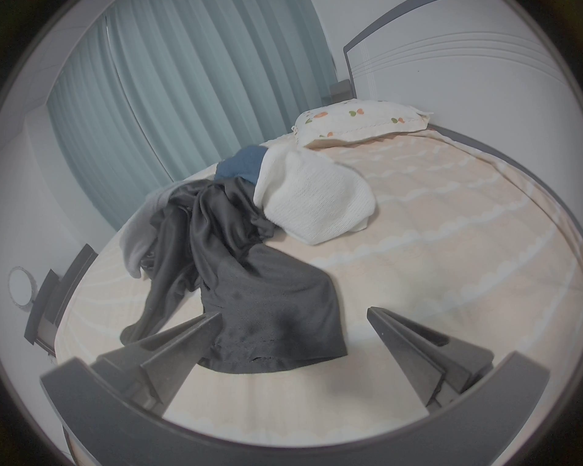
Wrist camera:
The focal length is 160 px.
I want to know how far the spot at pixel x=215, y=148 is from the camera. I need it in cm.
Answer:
119.6 centimetres
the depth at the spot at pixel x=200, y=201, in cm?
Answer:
19.5 centimetres
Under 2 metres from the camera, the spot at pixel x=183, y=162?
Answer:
yes
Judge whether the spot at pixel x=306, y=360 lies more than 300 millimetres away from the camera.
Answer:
no
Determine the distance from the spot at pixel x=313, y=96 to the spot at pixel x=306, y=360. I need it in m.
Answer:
1.552 metres
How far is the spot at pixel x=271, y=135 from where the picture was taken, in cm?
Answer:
118.9 centimetres
